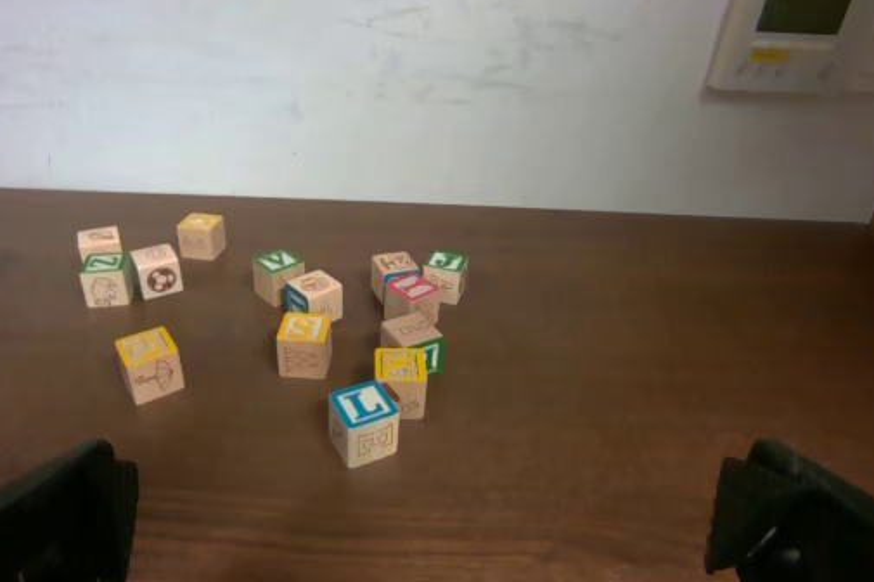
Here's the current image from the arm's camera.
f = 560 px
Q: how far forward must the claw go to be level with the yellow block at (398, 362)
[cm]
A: 21.2
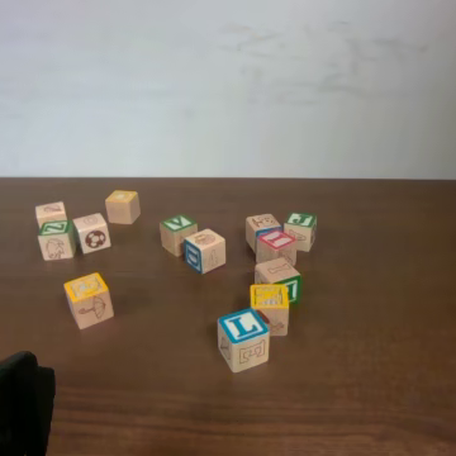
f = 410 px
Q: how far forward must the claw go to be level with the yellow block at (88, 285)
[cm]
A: 22.2
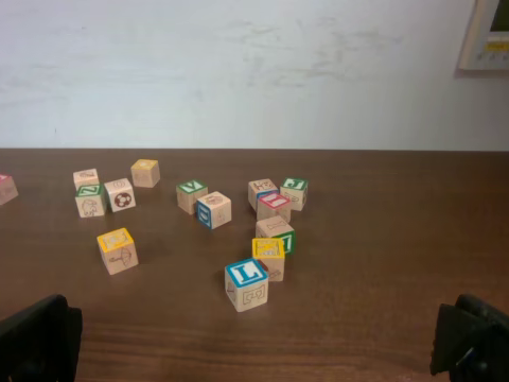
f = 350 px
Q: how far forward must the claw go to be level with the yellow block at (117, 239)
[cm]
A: 22.3
